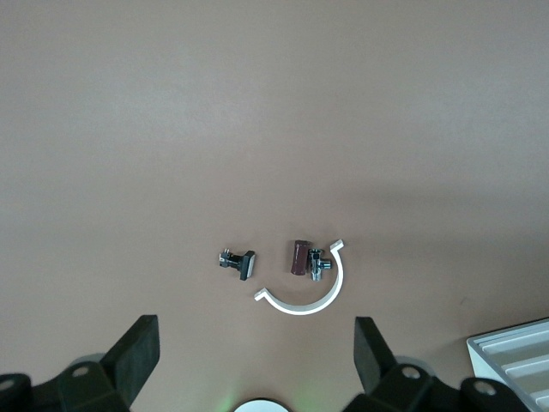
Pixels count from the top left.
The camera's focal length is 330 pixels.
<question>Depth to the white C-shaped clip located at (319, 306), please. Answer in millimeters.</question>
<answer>636 millimeters.</answer>
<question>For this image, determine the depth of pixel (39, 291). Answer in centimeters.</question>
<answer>67.4 centimeters.</answer>
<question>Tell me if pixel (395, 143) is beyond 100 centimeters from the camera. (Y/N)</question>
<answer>N.</answer>
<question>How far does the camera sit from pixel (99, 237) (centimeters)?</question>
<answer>64.7 centimeters.</answer>
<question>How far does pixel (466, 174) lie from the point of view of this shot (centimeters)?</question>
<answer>59.8 centimeters.</answer>
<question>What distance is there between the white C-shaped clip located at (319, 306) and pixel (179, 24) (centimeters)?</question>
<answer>56.6 centimeters.</answer>
